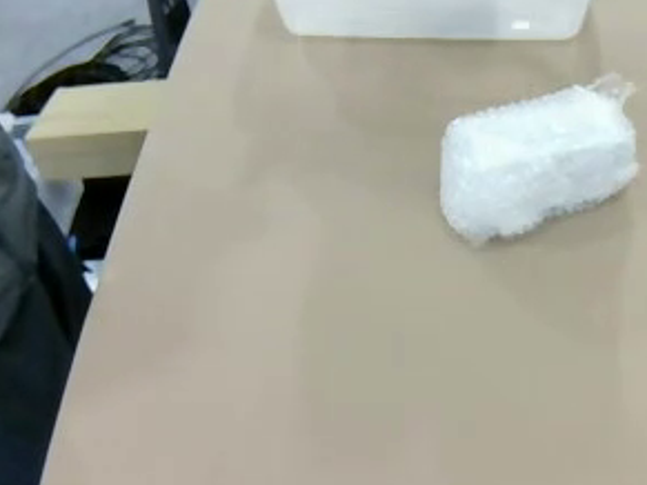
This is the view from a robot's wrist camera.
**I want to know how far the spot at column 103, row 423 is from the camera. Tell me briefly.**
Around 571 millimetres.

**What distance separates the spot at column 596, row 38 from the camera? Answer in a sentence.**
That's 745 millimetres.

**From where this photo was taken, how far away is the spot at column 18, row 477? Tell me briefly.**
Roughly 835 millimetres from the viewpoint.

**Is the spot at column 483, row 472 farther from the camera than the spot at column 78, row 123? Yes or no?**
No.

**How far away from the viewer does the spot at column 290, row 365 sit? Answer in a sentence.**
The camera is 579 millimetres from the spot at column 290, row 365.

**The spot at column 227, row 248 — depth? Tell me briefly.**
651 millimetres or so.

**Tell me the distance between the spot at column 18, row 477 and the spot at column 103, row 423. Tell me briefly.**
344 millimetres or so.

